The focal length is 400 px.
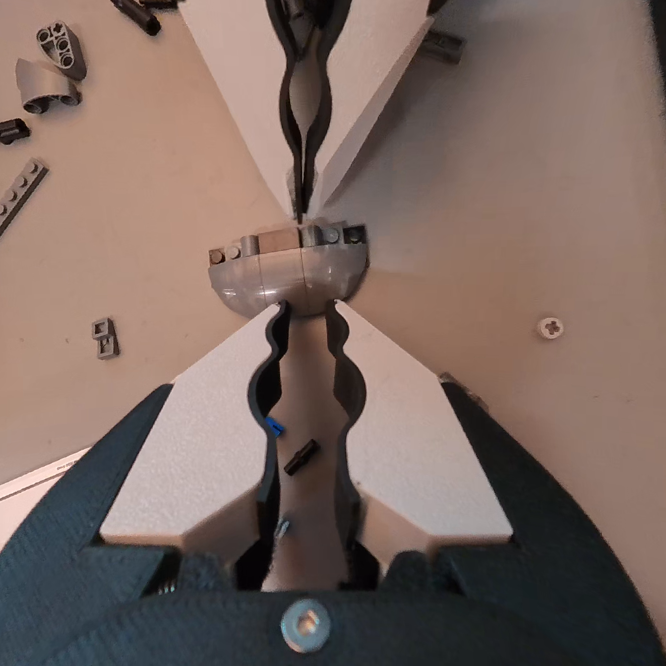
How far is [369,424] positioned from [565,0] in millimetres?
179

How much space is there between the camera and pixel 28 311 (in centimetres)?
17.5

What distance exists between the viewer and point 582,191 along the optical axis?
6.00 inches

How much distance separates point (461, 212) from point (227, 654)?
0.152m

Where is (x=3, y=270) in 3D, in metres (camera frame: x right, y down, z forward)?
(-0.154, -0.029, 0.178)

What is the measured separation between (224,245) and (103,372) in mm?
77

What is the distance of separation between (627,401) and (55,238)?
240mm

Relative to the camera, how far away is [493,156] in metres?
0.157

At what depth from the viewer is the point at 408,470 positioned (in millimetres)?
73

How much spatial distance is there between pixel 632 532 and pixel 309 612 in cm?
14.3

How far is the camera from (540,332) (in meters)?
0.148

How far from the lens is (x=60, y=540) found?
59mm

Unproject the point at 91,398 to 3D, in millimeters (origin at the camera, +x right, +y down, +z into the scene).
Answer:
(-106, 29, 168)

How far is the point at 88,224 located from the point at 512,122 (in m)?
0.180

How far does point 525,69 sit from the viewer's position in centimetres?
15.8

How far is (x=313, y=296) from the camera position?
0.152 meters

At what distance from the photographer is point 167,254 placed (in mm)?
170

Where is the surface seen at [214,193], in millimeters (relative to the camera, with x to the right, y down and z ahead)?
(-51, -59, 169)
